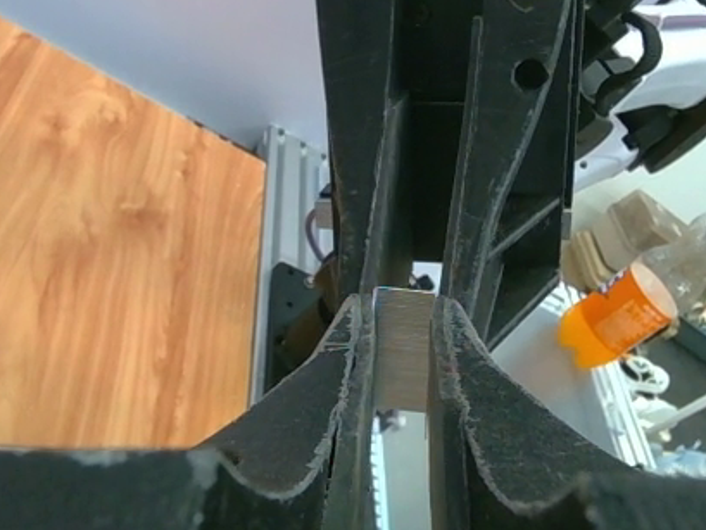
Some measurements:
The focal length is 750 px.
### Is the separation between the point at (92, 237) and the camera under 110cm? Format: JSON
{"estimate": true}

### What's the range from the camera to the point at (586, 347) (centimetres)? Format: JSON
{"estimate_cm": 96.8}

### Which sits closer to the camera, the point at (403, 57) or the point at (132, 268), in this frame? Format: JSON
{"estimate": "point at (403, 57)"}

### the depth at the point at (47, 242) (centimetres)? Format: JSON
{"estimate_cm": 56.4}

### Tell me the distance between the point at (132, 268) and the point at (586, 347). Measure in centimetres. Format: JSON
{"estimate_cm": 61.3}

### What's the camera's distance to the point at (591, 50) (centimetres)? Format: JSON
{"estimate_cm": 30.6}

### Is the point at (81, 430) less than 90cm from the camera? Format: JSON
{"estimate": true}

